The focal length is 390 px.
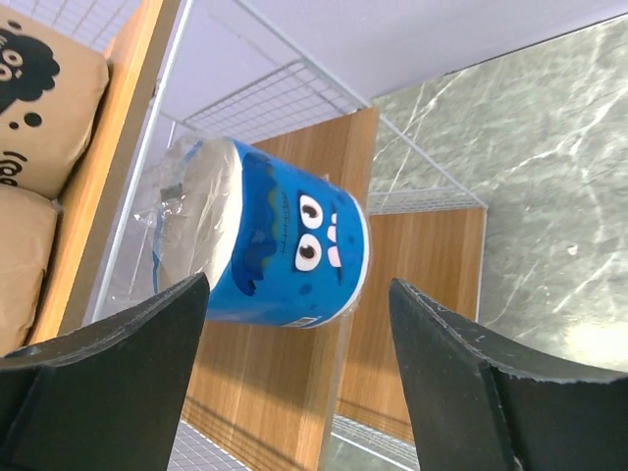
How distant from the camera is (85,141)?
0.217 meters

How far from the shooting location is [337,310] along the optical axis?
0.255 meters

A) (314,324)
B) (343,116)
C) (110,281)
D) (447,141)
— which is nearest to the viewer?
(110,281)

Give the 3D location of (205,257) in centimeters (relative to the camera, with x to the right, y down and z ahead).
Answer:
(-5.8, 1.1, 20.9)

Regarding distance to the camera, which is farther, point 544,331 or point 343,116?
point 544,331

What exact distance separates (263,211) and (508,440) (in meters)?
0.160

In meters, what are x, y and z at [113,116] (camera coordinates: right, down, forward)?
(-0.104, -0.064, 0.199)

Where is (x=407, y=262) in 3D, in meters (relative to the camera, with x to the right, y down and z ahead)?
(0.129, 0.033, 0.520)

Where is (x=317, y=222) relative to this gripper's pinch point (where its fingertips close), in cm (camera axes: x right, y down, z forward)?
(0.9, -2.7, 8.0)

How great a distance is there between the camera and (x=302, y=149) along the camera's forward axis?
34.7 centimetres

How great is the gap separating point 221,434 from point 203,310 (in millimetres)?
234

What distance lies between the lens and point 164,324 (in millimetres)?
107

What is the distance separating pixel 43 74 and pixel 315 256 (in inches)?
6.99

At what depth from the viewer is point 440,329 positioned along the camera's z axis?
3.64 inches

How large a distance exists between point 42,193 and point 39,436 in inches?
8.41

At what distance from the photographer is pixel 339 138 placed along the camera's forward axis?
0.317m

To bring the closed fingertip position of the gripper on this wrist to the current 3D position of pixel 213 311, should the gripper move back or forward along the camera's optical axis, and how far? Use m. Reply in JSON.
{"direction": "forward", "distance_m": 0.063}

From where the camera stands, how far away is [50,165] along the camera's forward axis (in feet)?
0.708

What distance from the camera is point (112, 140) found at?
0.186 metres

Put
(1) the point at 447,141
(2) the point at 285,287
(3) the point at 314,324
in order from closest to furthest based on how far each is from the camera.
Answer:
(2) the point at 285,287 → (3) the point at 314,324 → (1) the point at 447,141

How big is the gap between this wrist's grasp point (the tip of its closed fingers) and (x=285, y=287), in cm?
7.1

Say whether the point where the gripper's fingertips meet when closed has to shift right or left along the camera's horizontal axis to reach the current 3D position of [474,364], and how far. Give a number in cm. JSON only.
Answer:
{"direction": "right", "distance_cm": 3.6}

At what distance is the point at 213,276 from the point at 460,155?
1.414 feet

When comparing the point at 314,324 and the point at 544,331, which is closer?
the point at 314,324

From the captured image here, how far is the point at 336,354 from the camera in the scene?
26.8 cm

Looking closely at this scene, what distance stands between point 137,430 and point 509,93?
1.823 ft

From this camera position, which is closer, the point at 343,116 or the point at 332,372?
the point at 332,372
